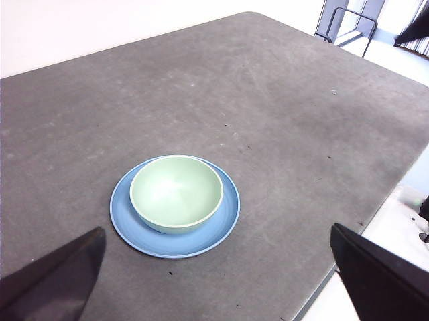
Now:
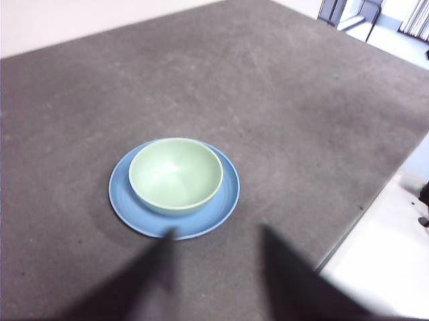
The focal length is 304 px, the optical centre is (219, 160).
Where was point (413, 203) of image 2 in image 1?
[413, 219]
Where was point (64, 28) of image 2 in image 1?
[67, 47]
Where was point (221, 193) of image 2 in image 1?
[221, 210]
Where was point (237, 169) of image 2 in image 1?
[237, 185]
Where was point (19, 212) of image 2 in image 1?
[20, 232]
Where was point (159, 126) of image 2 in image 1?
[159, 143]
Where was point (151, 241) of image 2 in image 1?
[151, 259]
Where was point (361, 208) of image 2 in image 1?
[362, 225]
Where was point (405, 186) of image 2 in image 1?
[405, 202]
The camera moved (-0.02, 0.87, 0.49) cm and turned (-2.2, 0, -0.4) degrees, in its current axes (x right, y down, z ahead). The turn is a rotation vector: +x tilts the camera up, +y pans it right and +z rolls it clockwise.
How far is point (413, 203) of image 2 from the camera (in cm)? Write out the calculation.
In image 1: (413, 219)
Lens distortion: small
Corrected for the turn = (413, 219) rotated by (2.2, 0, 0.4) degrees = (411, 208)
Parallax in y = 208 - 203 = 5 px, too small to triangulate
Depth by eye: about 52.3 cm
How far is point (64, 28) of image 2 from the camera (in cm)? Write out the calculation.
In image 1: (67, 47)
Lens distortion: small
Corrected for the turn = (67, 47) rotated by (2.2, 0, 0.4) degrees = (66, 32)
Parallax in y = 32 - 28 = 4 px, too small to triangulate
Depth by eye: about 76.8 cm
